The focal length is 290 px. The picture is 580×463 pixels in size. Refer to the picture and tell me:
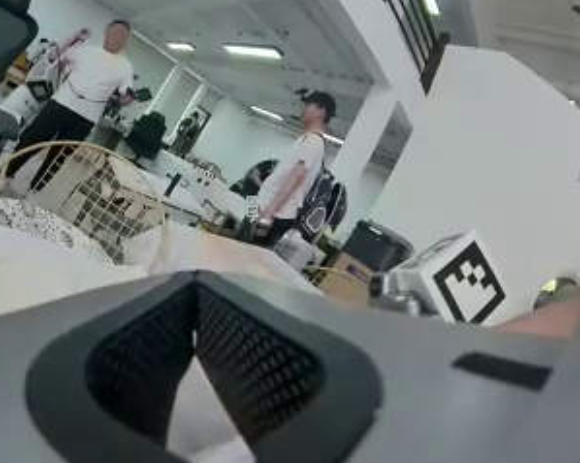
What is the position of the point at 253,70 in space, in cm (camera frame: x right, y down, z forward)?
(-50.4, -264.8, 439.4)

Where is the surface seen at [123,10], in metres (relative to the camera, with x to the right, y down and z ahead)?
(-2.885, -3.939, 3.663)

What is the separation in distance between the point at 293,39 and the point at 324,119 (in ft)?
7.004

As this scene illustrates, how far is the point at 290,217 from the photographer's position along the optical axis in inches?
67.61

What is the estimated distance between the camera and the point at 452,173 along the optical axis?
10.969 feet

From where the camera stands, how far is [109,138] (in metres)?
3.309

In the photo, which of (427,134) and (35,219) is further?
(427,134)

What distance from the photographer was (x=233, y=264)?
997 millimetres

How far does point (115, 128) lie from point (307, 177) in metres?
2.998

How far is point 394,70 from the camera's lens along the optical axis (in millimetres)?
2680

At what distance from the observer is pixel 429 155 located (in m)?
3.449

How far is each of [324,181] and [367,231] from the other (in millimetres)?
1260

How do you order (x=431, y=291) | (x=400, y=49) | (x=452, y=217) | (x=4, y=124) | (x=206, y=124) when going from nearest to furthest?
(x=431, y=291)
(x=4, y=124)
(x=400, y=49)
(x=452, y=217)
(x=206, y=124)

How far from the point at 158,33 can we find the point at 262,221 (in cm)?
462.2

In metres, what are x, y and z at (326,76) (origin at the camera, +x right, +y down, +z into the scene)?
(0.627, -2.127, 3.869)

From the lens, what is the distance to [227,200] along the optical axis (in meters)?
2.954

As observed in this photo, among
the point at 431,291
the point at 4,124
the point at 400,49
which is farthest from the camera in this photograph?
the point at 400,49

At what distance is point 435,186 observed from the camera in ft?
11.184

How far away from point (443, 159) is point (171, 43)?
4.504 meters

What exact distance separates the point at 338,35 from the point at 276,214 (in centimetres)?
229.2

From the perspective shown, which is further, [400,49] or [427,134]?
[427,134]

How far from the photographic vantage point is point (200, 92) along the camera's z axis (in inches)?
182.55

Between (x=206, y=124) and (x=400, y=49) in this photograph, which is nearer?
(x=400, y=49)
